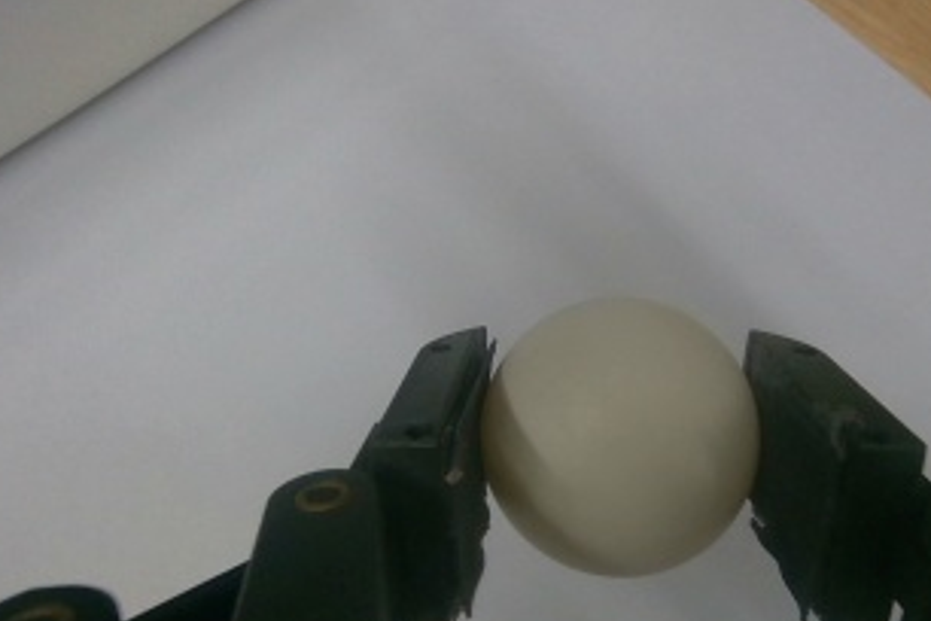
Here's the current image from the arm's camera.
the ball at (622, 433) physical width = 36 mm
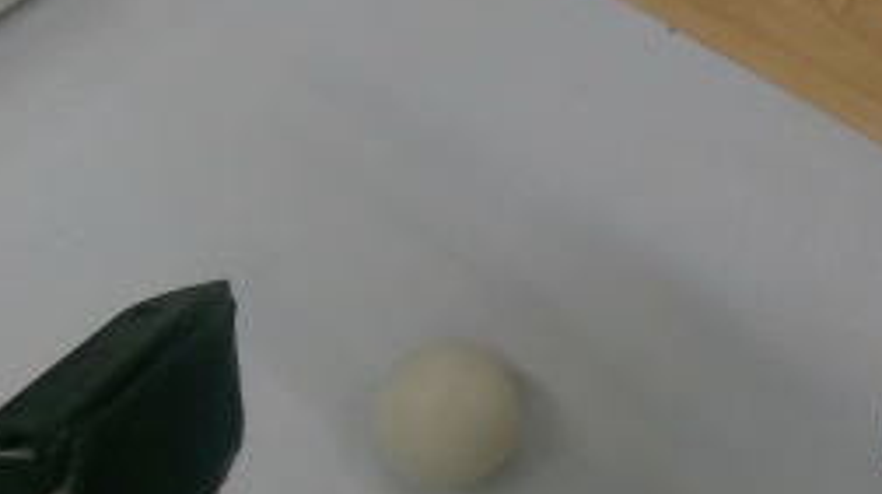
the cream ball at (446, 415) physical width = 41 mm
